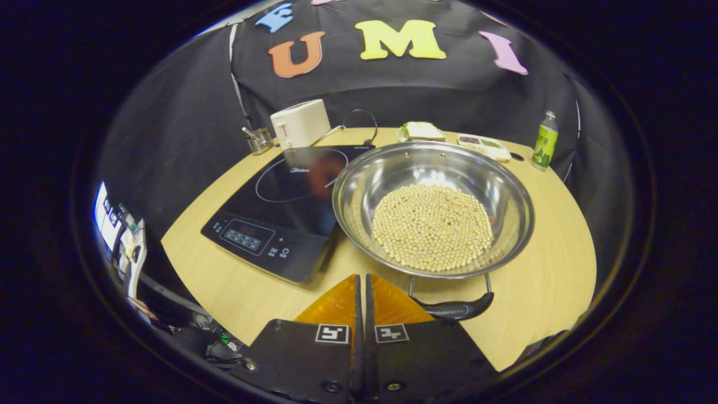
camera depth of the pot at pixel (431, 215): 26.4 centimetres.
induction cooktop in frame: Y.
